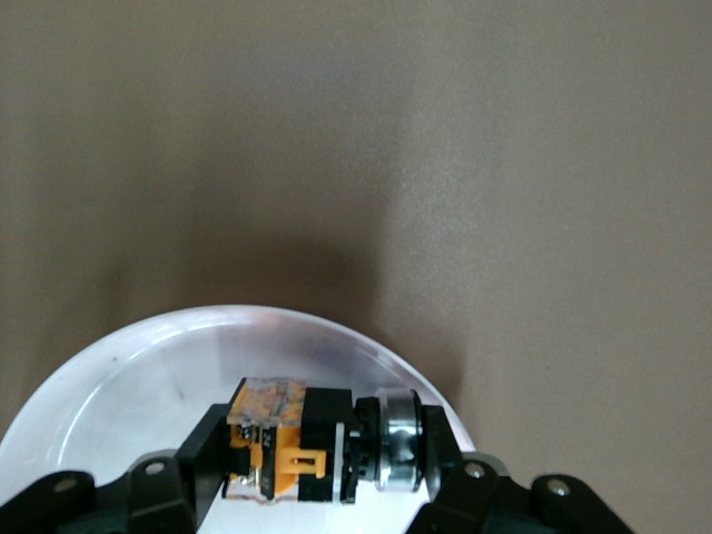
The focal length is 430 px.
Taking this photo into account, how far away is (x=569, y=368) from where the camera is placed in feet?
0.56

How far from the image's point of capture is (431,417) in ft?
0.46

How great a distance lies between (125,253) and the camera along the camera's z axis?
0.16 metres

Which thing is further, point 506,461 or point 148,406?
point 506,461

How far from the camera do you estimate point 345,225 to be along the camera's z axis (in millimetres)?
157

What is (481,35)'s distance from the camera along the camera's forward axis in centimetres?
14.9

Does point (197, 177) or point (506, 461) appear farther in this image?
point (506, 461)

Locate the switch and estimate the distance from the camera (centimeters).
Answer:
(284, 456), 12.6 centimeters

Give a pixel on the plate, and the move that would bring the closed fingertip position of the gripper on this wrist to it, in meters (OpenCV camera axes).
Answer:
[167,368], offset (-0.056, -0.025, -0.014)

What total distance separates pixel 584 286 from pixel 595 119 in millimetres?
62

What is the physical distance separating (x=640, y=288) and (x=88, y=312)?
21.0 cm

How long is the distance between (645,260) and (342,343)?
121mm

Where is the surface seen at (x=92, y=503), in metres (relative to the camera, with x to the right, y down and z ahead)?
(-0.064, 0.056, 0.102)

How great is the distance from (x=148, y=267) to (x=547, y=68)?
161 millimetres

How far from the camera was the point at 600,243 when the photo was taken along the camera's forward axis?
16.2cm

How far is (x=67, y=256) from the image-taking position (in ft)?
0.51

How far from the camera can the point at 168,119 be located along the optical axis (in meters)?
0.15

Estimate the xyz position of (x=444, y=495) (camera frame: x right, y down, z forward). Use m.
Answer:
(0.020, 0.052, 0.098)

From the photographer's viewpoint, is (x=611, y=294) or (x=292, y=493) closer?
(x=292, y=493)
